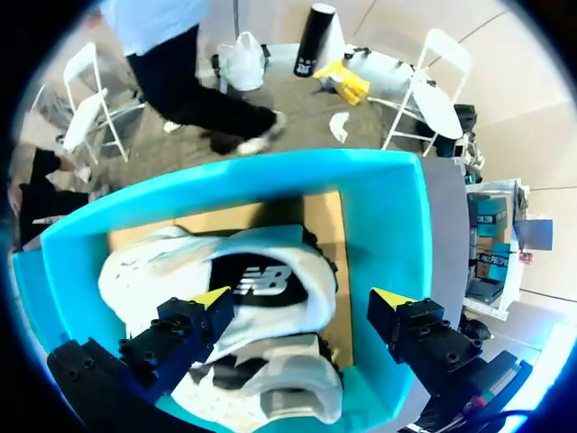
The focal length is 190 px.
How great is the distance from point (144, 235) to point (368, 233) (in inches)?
10.75

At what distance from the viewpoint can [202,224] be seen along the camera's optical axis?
0.673 ft

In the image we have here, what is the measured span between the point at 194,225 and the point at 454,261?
1.520 ft

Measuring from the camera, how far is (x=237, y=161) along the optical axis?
84 millimetres

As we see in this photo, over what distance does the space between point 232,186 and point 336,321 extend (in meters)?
0.229

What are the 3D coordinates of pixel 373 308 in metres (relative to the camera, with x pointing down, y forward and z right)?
(0.053, 0.101, 0.044)

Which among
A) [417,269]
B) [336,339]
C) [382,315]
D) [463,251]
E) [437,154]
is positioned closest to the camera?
[382,315]

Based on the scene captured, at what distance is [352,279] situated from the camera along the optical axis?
23.1 centimetres

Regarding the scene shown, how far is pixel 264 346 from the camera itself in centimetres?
16.8

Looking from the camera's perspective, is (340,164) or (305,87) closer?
(340,164)

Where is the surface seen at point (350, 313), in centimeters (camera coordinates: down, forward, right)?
(13.2, 24.5, 7.0)

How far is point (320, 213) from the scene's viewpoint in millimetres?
231

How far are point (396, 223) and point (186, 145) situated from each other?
3.764 ft

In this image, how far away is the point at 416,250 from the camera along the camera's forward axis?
0.114m

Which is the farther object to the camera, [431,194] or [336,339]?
[431,194]

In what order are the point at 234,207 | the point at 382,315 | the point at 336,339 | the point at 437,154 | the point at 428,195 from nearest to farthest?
1. the point at 382,315
2. the point at 234,207
3. the point at 336,339
4. the point at 428,195
5. the point at 437,154

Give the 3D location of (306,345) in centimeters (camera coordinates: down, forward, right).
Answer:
(13.4, 17.4, 0.5)

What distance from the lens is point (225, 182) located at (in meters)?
0.097

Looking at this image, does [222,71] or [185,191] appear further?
[222,71]

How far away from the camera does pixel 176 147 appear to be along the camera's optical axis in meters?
0.878

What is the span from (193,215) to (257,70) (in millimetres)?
1119

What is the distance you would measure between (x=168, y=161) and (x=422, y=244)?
3.969ft

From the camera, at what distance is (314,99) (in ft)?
3.356
